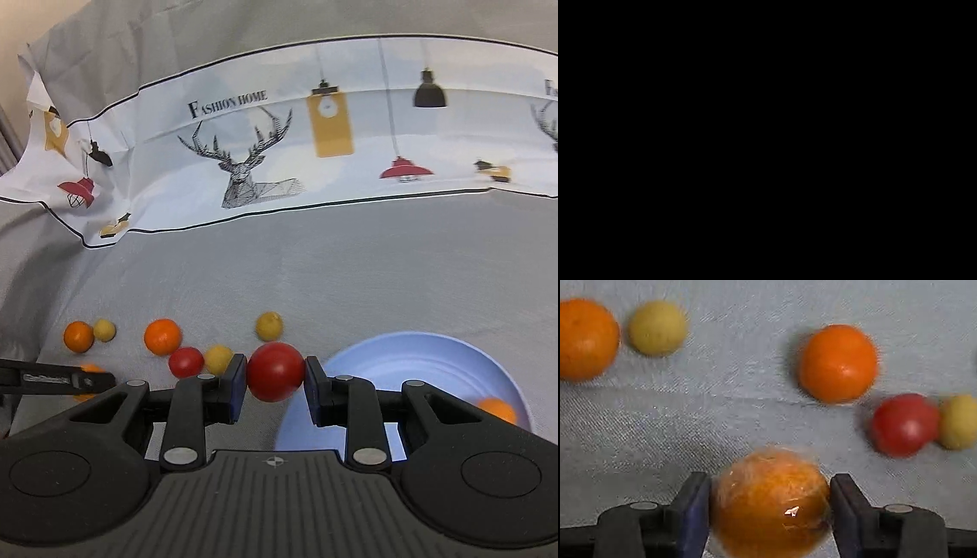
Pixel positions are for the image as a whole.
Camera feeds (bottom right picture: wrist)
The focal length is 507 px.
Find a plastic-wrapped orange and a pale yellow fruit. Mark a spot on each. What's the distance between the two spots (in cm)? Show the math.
Plastic-wrapped orange: pixel (771, 510), depth ≈ 13.2 cm
Pale yellow fruit: pixel (656, 327), depth ≈ 23.0 cm
Difference in the image plane ≈ 7.8 cm
Depth difference = 23.0 - 13.2 = 9.8 cm
Total distance = √(difference in the image plane² + depth difference²) = √(7.8² + 9.8²) = 12.5 cm
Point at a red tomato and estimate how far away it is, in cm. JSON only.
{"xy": [903, 425], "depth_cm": 23.2}
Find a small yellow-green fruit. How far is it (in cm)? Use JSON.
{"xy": [961, 422], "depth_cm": 24.1}
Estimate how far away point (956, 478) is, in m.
0.25
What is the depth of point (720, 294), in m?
0.27
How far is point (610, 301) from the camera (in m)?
0.25
